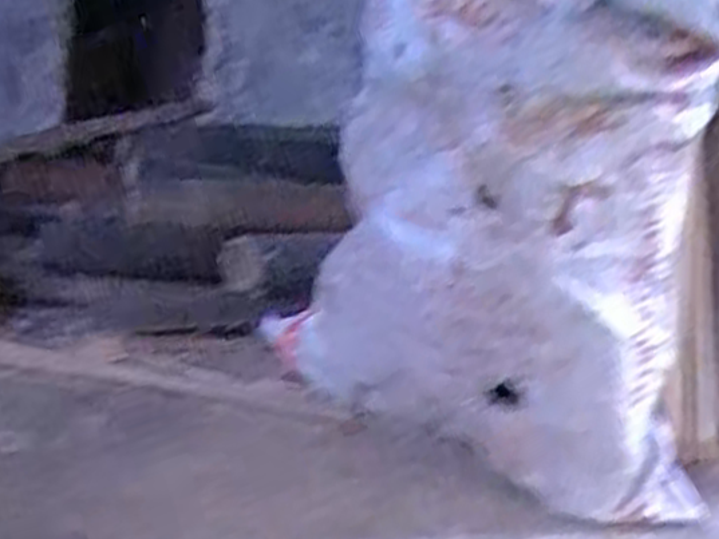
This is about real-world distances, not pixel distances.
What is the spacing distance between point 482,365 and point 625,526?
239 millimetres

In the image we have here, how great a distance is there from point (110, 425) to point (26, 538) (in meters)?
0.152

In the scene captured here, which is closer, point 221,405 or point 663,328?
point 663,328

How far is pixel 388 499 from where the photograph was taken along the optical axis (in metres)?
1.122

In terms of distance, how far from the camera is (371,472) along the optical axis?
1142mm

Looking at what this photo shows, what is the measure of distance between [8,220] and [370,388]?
2.218 ft

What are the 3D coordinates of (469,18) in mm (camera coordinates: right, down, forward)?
(107, -246, 1039)

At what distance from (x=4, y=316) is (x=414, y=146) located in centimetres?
58.7

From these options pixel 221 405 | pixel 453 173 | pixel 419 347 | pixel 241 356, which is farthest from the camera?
pixel 241 356

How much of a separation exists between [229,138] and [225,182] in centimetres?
7.3

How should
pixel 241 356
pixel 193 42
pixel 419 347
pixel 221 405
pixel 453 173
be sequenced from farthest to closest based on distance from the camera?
pixel 193 42 > pixel 241 356 > pixel 221 405 > pixel 419 347 > pixel 453 173

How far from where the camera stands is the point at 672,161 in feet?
3.494

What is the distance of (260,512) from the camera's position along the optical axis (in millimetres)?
1122

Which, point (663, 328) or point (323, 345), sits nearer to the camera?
point (663, 328)

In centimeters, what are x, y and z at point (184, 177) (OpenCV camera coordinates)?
(-28.2, -14.8, 169.8)

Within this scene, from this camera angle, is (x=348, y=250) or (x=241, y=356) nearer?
(x=348, y=250)

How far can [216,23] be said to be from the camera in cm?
177.9

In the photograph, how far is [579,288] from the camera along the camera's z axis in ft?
3.397

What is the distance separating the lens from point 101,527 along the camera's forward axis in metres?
1.140

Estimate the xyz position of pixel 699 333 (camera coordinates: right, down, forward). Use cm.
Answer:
(41.5, 7.8, 131.3)

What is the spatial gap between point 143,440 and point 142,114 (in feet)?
2.037

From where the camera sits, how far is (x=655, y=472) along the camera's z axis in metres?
1.146

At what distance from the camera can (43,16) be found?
1.704 meters
